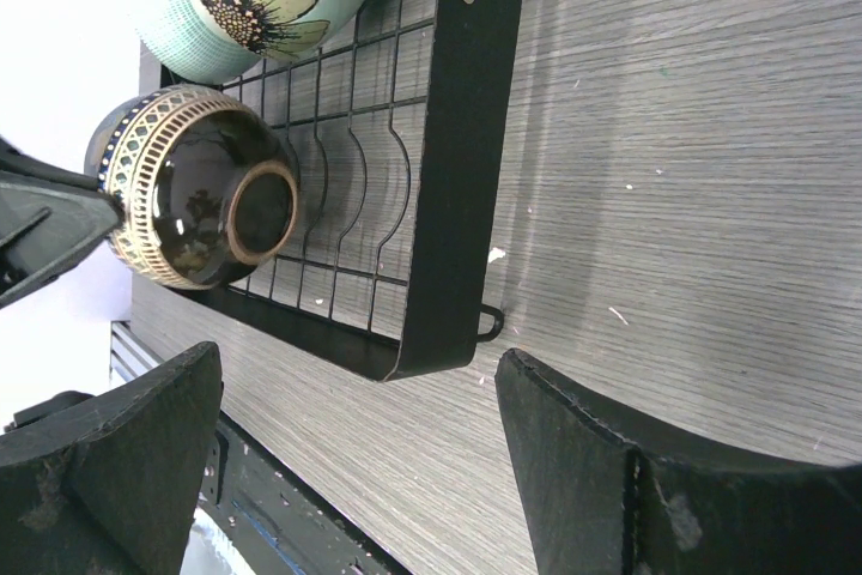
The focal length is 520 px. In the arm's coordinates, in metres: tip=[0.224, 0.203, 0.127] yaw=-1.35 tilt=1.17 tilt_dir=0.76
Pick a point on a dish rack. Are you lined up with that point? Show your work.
Dish rack: pixel (398, 197)
Spot straight below the gripper: (567, 341)
Gap right in the picture ~ -0.102 m
Gap up in the picture ~ 0.079 m
Picture right, in the arm's axes = (cos(yaw), sin(yaw)) = (cos(-1.35), sin(-1.35)) = (0.219, -0.976)
Picture up, in the arm's axes = (-sin(yaw), cos(yaw)) = (0.976, 0.219)
Move = gap right * picture right + gap up * picture up = -0.102 * (0.219, -0.976) + 0.079 * (0.976, 0.219) = (0.055, 0.117) m
New position = tip + move = (0.224, 0.203) + (0.055, 0.117) = (0.279, 0.320) m
Distance to move = sqrt(0.055**2 + 0.117**2) = 0.129 m
Lined up (within 0.02 m)? 0.129 >= 0.02, so no
